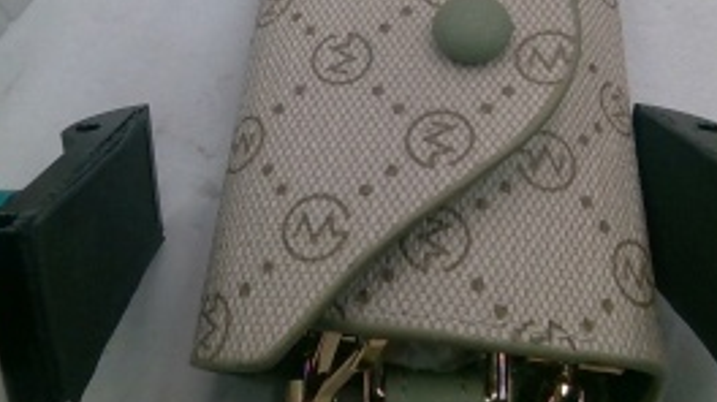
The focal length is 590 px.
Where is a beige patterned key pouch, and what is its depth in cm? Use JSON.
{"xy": [433, 256], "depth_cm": 7.0}
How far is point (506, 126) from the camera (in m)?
0.073
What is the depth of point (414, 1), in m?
0.083
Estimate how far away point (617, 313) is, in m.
0.072
